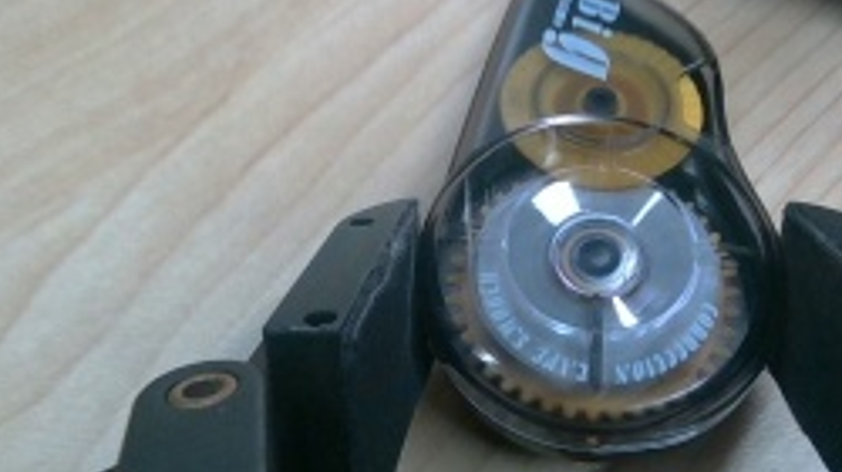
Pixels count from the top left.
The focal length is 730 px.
1. Would swinging the camera right bring the correction tape closer to the middle of the image?
yes
2. If the camera were level and pointing due south, would the correction tape be toward the west or east?
west
